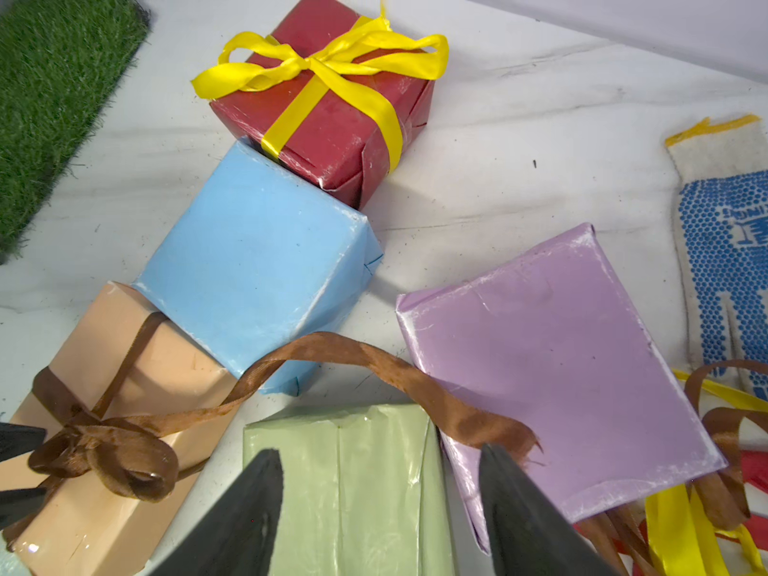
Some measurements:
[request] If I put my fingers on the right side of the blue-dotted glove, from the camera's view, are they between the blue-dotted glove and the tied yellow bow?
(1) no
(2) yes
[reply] 1
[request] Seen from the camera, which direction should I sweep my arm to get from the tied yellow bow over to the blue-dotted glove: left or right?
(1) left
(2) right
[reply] 2
